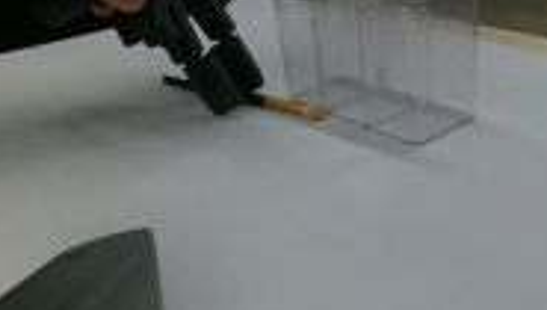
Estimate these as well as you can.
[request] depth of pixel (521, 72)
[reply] I'd estimate 459 millimeters.
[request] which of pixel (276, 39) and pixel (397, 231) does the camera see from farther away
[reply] Pixel (276, 39), it's more distant.
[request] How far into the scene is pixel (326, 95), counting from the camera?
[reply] Around 421 millimeters.
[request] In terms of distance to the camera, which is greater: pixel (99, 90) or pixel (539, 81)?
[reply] It's pixel (99, 90).
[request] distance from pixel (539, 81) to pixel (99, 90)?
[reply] Roughly 326 millimeters in a straight line.
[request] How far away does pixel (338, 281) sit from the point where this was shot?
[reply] It's roughly 267 millimeters from the lens.
